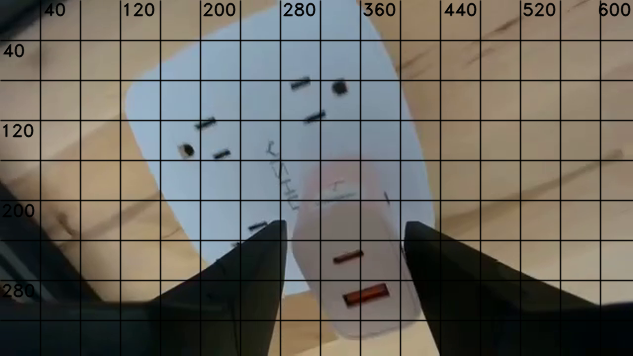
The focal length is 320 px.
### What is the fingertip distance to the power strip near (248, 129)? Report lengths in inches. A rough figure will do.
2

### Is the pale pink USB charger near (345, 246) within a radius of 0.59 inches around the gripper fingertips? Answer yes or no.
No.

